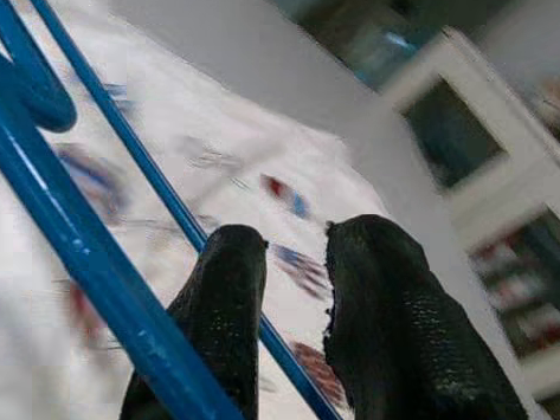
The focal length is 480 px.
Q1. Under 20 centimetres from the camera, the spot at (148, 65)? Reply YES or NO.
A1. NO

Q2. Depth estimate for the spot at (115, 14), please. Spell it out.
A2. forty-two centimetres

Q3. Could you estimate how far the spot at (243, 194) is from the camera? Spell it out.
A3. thirty-nine centimetres

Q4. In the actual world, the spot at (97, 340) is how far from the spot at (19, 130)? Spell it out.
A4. nineteen centimetres

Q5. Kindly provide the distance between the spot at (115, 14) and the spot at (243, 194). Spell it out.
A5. twenty-one centimetres

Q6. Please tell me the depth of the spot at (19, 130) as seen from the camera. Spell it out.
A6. five centimetres

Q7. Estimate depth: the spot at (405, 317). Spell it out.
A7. seven centimetres

